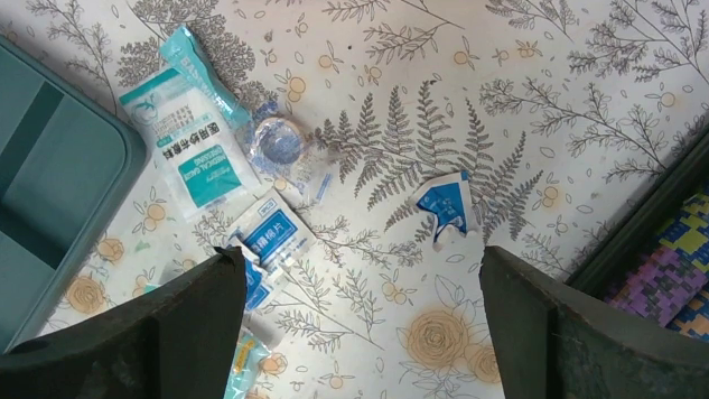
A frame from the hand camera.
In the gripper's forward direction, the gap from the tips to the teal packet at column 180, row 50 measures 0.192 metres.
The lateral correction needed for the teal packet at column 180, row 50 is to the left.
